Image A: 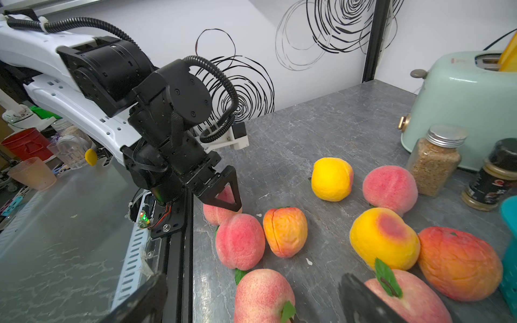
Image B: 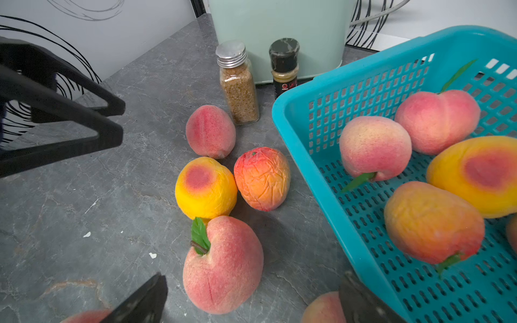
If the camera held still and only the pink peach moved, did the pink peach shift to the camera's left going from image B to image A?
yes
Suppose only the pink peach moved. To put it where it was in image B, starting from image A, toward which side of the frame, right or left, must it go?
right
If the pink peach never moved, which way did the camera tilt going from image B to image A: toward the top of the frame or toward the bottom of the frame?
toward the top of the frame
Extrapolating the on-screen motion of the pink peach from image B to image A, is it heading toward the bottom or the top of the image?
the bottom
